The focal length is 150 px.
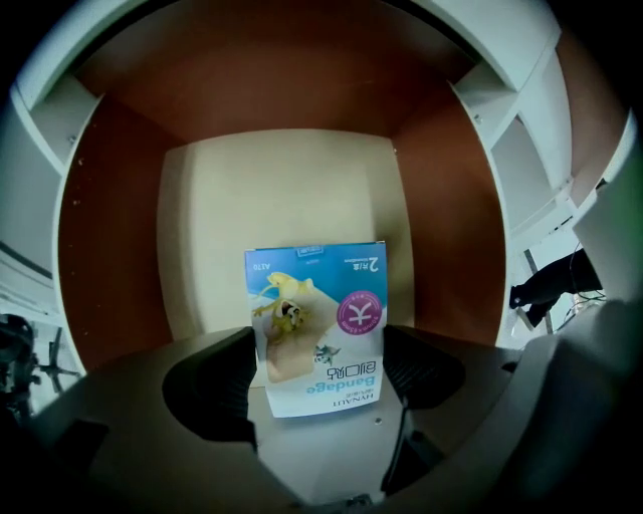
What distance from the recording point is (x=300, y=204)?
15.6cm

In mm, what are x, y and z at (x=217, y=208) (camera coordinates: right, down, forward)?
(-118, -54, 148)

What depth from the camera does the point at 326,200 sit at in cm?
15.8

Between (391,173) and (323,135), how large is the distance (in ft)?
0.31

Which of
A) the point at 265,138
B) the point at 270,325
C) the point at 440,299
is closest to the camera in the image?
the point at 270,325

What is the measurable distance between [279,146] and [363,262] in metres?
0.16

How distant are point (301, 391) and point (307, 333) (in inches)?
1.95

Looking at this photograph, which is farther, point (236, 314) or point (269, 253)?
point (236, 314)

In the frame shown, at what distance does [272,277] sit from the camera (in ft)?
0.29

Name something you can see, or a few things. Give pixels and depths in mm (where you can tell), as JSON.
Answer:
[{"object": "open drawer", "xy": [112, 242]}, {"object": "bandage packet", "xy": [316, 322], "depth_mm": 90}]

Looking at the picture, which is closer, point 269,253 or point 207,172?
point 269,253

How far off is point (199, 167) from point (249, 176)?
0.07 meters

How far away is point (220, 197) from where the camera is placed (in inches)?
5.84

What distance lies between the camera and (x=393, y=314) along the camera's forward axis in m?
0.16

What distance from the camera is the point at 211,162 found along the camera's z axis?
0.472 ft

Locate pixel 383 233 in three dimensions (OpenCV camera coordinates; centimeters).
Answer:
(6.9, -2.5, 16.2)

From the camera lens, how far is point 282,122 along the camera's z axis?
13.9cm

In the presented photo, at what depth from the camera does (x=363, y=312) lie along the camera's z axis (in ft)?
0.31
